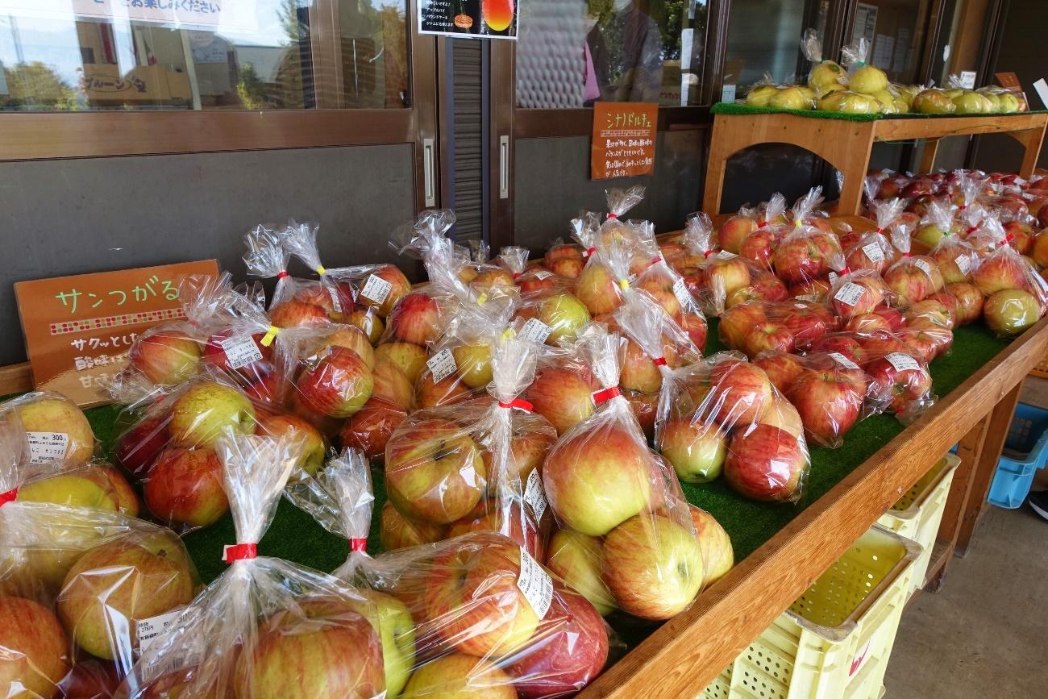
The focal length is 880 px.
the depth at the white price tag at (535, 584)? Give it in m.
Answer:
0.67 m
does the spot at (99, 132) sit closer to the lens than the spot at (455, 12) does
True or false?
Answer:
true
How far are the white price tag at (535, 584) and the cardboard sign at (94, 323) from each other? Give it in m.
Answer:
0.83 m
